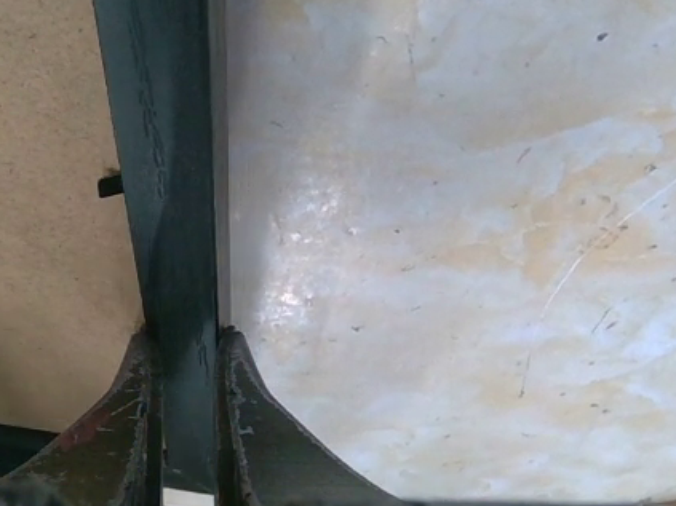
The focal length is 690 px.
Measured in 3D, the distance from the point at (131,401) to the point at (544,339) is 0.141 metres.
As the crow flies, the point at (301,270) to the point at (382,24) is 0.073 metres.
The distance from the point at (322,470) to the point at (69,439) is 0.032 metres.
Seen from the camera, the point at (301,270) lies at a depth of 0.184 metres.
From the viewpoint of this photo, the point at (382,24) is 0.132 metres away.
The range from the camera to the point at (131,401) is 0.098 metres.
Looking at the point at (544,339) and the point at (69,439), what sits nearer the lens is the point at (69,439).
